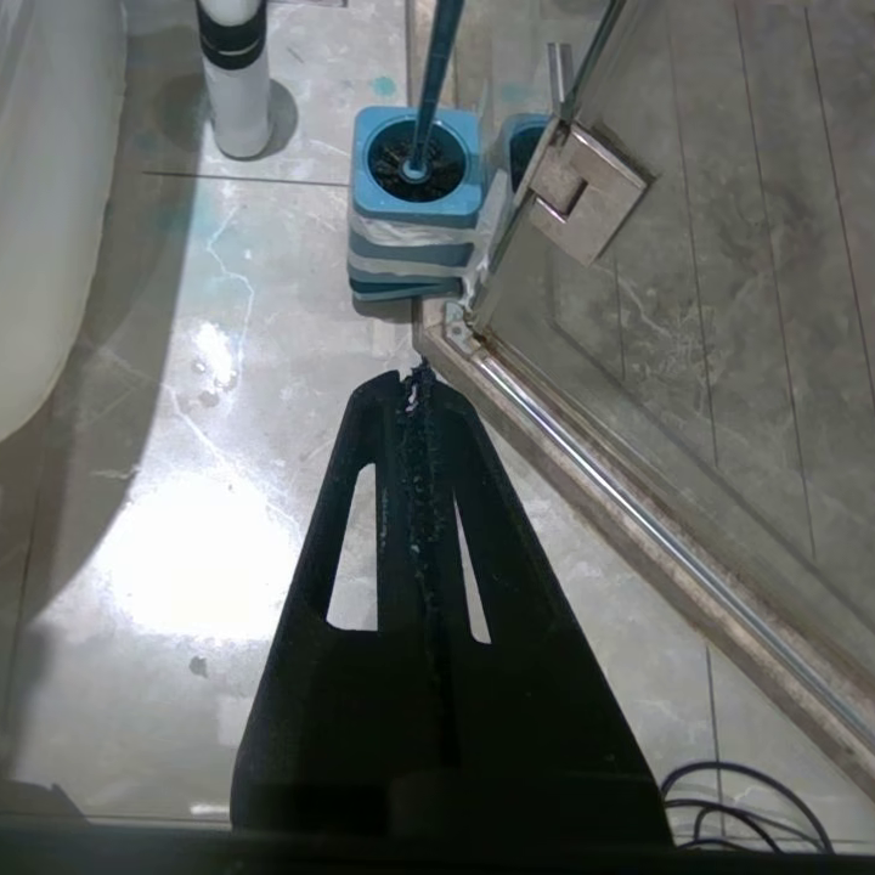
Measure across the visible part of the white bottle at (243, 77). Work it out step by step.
Real size ≈ 5.4 cm
Edges: (207, 80), (268, 76)
Size in the image = √((268 − 207)² + (80 − 76)²) = 61 px
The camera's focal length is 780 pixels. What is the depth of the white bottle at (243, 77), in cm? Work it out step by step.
Distance = focal length × real size / size in the image = 780 × 5.4 / 61 = 69.0 cm
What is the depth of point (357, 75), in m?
0.81
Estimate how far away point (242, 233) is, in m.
0.75
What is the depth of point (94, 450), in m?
0.68
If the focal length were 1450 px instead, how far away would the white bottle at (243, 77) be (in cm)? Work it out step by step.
Distance = focal length × real size / size in the image = 1450 × 5.4 / 61 = 128.4 cm
